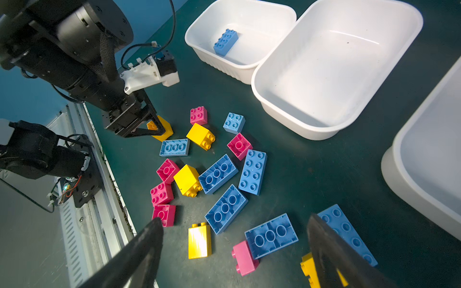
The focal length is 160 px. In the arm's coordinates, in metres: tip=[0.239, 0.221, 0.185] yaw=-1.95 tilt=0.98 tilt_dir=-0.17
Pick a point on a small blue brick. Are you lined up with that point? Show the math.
Small blue brick: at (220, 216)
Where the gripper would land if it went straight down: (262, 223)
Error right in the picture ≈ -0.066 m
Error up in the picture ≈ 0.010 m
Picture right, in the arm's axes = (cos(yaw), sin(yaw)) = (cos(-1.95), sin(-1.95)) = (-0.370, -0.929)
Picture up, in the arm's axes = (-sin(yaw), cos(yaw)) = (0.929, -0.370)
Move = error right × picture right + error up × picture up = -0.066 × (-0.370, -0.929) + 0.010 × (0.929, -0.370) = (0.034, 0.058) m
Target = tip + move = (0.239, 0.221) + (0.034, 0.058) = (0.273, 0.279) m
Length of the move = √(0.034² + 0.058²) = 0.067 m
Lined up (within 0.02 m)? 0.067 ≥ 0.02, so no
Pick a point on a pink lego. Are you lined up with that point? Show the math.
Pink lego: at (247, 265)
Where the gripper would land if it went straight down: (262, 223)
Error right in the picture ≈ -0.023 m
Error up in the picture ≈ -0.043 m
Picture right, in the arm's axes = (cos(yaw), sin(yaw)) = (cos(-1.95), sin(-1.95)) = (-0.370, -0.929)
Picture up, in the arm's axes = (-sin(yaw), cos(yaw)) = (0.929, -0.370)
Move = error right × picture right + error up × picture up = -0.023 × (-0.370, -0.929) + (-0.043) × (0.929, -0.370) = (-0.031, 0.037) m
Target = tip + move = (0.239, 0.221) + (-0.031, 0.037) = (0.208, 0.258) m
Length of the move = √((-0.031)² + 0.037²) = 0.048 m
Lined up (within 0.02 m)? 0.048 ≥ 0.02, so no
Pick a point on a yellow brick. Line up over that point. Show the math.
Yellow brick: at (202, 137)
Where the gripper would land if it went straight down: (262, 223)
Error right in the picture ≈ -0.098 m
Error up in the picture ≈ 0.135 m
Picture right, in the arm's axes = (cos(yaw), sin(yaw)) = (cos(-1.95), sin(-1.95)) = (-0.370, -0.929)
Picture up, in the arm's axes = (-sin(yaw), cos(yaw)) = (0.929, -0.370)
Move = error right × picture right + error up × picture up = -0.098 × (-0.370, -0.929) + 0.135 × (0.929, -0.370) = (0.162, 0.041) m
Target = tip + move = (0.239, 0.221) + (0.162, 0.041) = (0.401, 0.262) m
Length of the move = √(0.162² + 0.041²) = 0.167 m
Lined up to begin with (within 0.02 m)? 0.167 ≥ 0.02, so no
